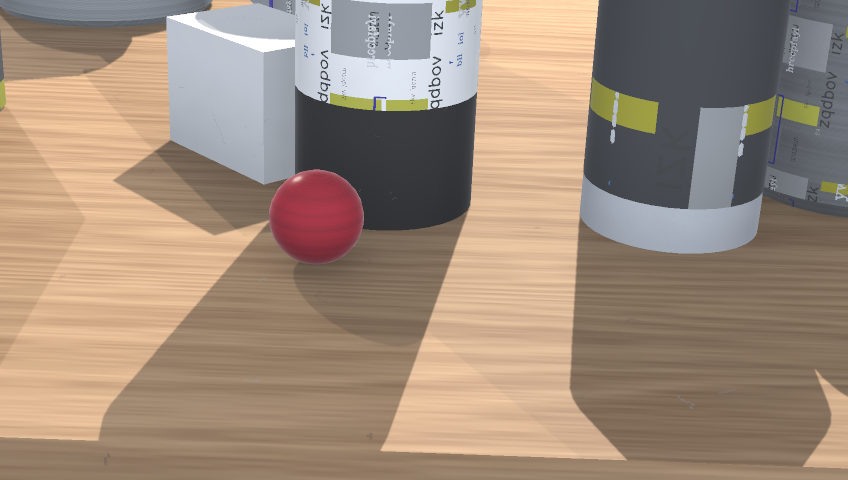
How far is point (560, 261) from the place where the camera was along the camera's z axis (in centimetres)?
41.7

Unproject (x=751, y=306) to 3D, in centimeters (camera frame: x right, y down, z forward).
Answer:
(9.5, 1.9, 39.2)

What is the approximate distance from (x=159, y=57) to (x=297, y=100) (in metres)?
0.194

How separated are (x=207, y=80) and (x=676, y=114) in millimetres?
169

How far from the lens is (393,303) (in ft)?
1.261

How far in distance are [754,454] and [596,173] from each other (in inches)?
5.52

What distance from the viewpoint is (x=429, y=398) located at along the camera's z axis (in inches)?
13.18

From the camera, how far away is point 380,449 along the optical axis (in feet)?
1.023

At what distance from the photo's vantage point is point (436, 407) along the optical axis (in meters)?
0.331

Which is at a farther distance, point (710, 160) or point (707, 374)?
point (710, 160)

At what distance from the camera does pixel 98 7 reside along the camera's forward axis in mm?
651

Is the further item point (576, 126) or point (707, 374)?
point (576, 126)

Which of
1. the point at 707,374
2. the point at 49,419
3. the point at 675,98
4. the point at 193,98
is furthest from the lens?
the point at 193,98

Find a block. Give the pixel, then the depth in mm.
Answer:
(235, 88), 467 mm

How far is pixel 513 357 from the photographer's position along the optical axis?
35.7 centimetres

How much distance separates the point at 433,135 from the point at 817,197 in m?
0.134

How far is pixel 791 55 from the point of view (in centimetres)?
44.9

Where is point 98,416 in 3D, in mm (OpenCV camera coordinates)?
(-77, 42, 320)
